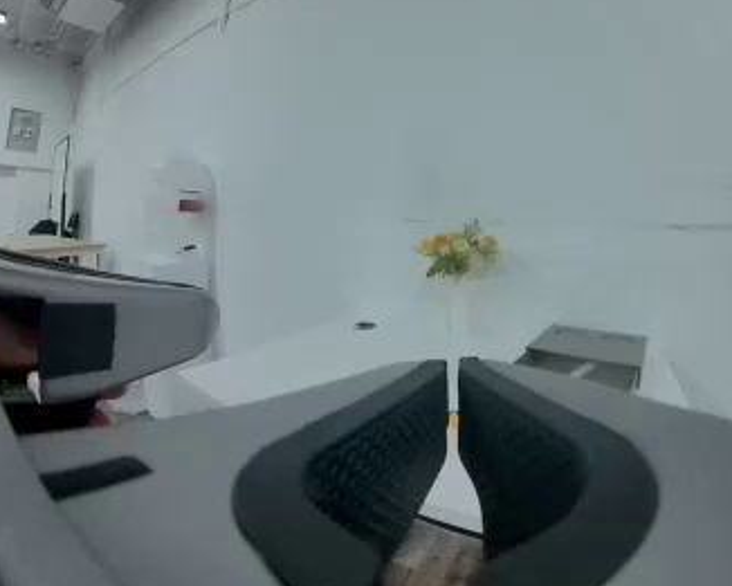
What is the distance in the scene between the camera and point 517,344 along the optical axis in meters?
0.816

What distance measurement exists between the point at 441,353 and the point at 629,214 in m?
0.567

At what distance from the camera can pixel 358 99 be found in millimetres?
1036

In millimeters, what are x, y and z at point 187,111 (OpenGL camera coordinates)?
(-1076, 961, -1742)

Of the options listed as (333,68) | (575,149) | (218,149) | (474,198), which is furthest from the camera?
(218,149)

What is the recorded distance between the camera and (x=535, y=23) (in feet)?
2.137

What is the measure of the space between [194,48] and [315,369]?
208.1 centimetres

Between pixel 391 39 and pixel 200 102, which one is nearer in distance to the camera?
pixel 391 39

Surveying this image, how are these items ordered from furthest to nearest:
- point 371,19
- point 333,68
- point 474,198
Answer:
1. point 333,68
2. point 371,19
3. point 474,198

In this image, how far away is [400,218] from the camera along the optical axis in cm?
101.1

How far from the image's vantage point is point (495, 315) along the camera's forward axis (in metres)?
0.892

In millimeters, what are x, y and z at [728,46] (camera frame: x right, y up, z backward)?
(862, 551, -372)

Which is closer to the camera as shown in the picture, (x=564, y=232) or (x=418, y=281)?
(x=564, y=232)

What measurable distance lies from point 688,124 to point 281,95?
4.666 ft

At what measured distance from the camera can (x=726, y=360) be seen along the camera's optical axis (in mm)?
557

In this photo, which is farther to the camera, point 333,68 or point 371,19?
point 333,68

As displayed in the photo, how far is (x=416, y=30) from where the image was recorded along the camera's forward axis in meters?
0.865

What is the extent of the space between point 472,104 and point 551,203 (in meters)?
0.361

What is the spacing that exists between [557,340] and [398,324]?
0.462 meters

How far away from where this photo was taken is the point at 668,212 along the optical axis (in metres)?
0.580

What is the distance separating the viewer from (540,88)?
692 millimetres

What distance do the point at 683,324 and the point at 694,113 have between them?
52.5 cm

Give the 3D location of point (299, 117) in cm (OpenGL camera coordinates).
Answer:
(-28.0, 64.9, -120.8)
